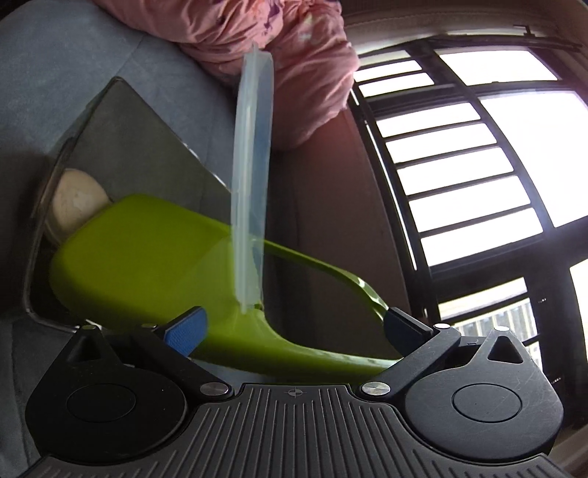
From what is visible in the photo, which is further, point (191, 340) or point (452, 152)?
point (452, 152)

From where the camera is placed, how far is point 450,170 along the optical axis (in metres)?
0.776

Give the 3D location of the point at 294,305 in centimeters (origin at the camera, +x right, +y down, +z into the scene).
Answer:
(0.2, 17.3, 71.4)

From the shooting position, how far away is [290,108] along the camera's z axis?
70.7 centimetres

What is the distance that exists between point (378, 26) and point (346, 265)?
3.666 feet

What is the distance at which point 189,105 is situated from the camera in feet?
1.743

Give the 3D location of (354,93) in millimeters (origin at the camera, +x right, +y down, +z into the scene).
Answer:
(260, -624, 1020)

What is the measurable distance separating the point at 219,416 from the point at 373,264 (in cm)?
70.0

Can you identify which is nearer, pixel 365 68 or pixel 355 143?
pixel 355 143

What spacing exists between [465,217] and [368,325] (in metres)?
0.440

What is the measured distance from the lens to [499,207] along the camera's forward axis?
2.207ft

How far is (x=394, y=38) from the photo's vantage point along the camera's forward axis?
0.979m

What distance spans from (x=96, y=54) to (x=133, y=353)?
45.3 cm

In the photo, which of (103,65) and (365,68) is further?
(365,68)

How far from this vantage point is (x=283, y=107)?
2.329 feet

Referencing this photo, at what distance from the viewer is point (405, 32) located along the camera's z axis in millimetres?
937

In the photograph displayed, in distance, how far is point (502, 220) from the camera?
658 millimetres

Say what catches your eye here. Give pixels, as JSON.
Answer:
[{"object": "translucent lid", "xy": [252, 172]}, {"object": "lime-green box", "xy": [146, 257]}, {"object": "dark tray", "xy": [139, 146]}, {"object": "barred window", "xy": [459, 165]}]
